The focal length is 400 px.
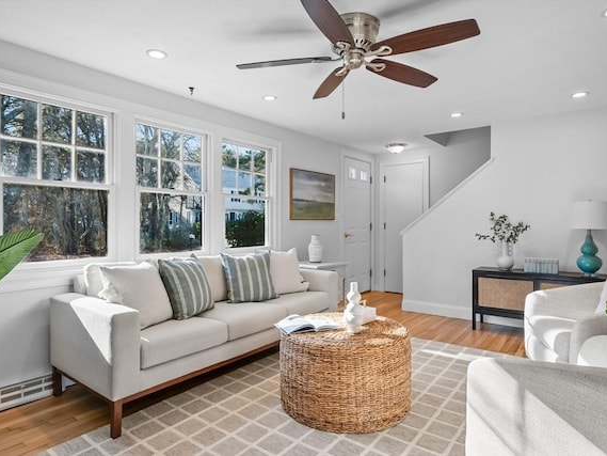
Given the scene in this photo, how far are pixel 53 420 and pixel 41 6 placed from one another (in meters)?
2.36

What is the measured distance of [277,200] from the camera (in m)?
4.71

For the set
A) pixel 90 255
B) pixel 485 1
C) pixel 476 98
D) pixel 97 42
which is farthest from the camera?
pixel 476 98

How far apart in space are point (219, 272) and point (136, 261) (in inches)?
27.3

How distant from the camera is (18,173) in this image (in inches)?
106

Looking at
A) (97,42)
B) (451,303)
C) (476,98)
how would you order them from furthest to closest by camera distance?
(451,303) > (476,98) > (97,42)

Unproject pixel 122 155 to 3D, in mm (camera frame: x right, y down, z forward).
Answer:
(-1468, -587, 3201)

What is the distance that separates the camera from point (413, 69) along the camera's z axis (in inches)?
94.2

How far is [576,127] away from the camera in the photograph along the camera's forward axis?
4164 mm

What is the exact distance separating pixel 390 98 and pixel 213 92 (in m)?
1.62

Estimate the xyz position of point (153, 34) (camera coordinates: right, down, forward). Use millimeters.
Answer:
(-927, -1189, 2436)

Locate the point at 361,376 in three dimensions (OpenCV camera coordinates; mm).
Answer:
(315, 811, 2164)

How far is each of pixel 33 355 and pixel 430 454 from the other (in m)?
2.57

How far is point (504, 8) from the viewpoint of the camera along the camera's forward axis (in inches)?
83.9

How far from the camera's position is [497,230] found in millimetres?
4515

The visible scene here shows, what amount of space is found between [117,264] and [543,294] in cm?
321

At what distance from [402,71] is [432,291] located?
3368 millimetres

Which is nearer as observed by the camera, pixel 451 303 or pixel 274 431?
pixel 274 431

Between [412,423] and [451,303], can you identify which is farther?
[451,303]

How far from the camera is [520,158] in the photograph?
4468mm

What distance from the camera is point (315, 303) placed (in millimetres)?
3729

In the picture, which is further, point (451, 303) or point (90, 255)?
point (451, 303)

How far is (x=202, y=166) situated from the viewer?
3.92 m
